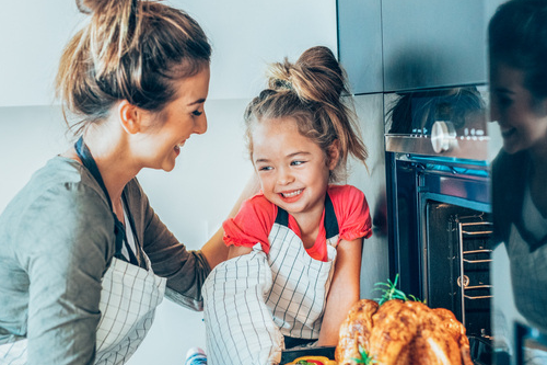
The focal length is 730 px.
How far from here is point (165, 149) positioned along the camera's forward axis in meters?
1.20

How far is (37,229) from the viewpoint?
3.39 feet

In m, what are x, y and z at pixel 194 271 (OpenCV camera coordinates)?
(-0.17, 0.19, 1.56)

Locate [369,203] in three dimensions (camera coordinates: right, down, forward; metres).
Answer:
(0.22, 0.05, 1.63)

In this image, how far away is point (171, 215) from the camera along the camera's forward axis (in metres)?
2.01

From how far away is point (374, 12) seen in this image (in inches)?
60.7

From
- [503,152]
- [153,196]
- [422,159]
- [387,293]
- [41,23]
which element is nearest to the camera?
[503,152]

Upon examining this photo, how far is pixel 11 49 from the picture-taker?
1.66 m

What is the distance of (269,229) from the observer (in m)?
1.48

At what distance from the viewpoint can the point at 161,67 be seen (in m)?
1.14

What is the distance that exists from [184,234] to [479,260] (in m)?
0.91

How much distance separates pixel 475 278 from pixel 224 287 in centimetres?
48

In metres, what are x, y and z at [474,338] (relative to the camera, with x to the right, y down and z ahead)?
(0.33, 0.26, 1.18)

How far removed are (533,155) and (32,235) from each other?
68 centimetres

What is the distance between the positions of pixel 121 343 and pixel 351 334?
43cm

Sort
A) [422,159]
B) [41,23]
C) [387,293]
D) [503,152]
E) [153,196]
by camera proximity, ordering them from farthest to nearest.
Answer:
[153,196]
[41,23]
[422,159]
[387,293]
[503,152]

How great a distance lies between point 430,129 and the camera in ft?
4.16

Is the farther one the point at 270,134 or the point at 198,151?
the point at 198,151

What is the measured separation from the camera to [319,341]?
1.48 metres

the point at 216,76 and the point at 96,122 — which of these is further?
the point at 216,76

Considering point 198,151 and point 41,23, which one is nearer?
point 41,23

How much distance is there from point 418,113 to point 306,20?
0.56 metres

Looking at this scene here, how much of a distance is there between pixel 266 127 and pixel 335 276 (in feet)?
1.12
